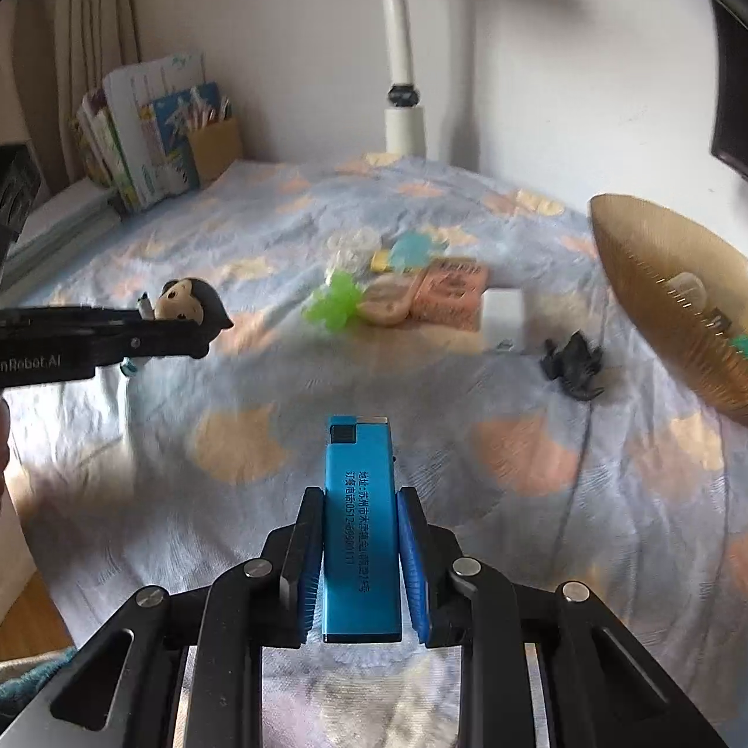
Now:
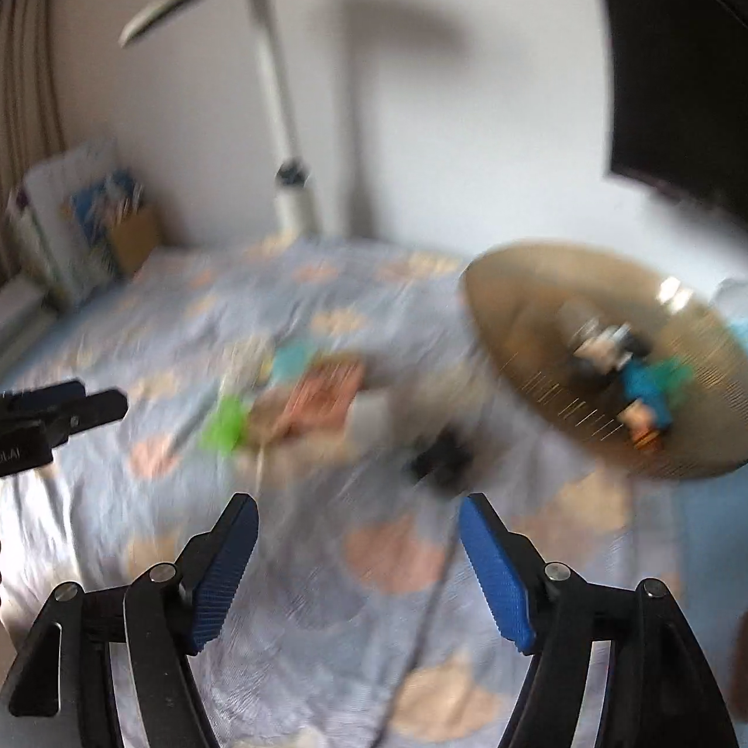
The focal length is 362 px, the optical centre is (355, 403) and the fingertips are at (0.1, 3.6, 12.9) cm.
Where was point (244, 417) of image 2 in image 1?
[358, 295]
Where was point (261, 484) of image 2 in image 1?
[377, 363]
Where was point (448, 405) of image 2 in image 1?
[569, 320]
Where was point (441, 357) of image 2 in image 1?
[555, 281]
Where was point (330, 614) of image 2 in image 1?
[460, 508]
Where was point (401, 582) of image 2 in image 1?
[535, 481]
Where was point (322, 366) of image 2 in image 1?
[444, 262]
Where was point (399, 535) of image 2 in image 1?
[531, 433]
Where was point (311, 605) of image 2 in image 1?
[438, 496]
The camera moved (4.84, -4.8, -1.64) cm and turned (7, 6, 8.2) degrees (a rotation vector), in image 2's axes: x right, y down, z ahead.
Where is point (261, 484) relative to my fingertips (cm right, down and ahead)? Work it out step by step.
Same point in image 1: (377, 363)
Lens distortion: small
Without the rotation = (377, 363) rotated by (-7, -6, -8.2) degrees = (336, 407)
Shift in y = 407 - 484 = -77 px
Pixels from centre = 407 - 403 = 4 px
Depth = (focal length × move down - pixels from centre × move ahead) / shift = (362 × (-4.8) - 4 × (-1.64)) / (-77) = (-1737.6 - (-6.56)) / (-77) = -1731.04 / (-77) = 22.5 cm
Right of the camera ≈ -6.1 cm
Down from the camera ≈ 5.3 cm
Offset = (right, down, depth) - fingertips = (-6.1, 5.3, 22.5) - (0.1, 3.6, 12.9) = (-6.2, 1.7, 9.6) cm
Between the fingers? no
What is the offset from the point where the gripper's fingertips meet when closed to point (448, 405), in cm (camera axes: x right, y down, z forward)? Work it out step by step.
Same point in image 1: (569, 320)
Lens distortion: too large to triangulate
Depth by eye ≈ 24.5 cm
Right of the camera = (x - centre x) × depth / focal length = (448 - 355) × 24.5 / 362 = 6.3 cm
Down from the camera = (y - centre y) × depth / focal length = (405 - 403) × 24.5 / 362 = 0.1 cm
Offset = (right, down, depth) - fingertips = (6.3, 0.1, 24.5) - (0.1, 3.6, 12.9) = (6.2, -3.5, 11.6) cm
Between the fingers? no
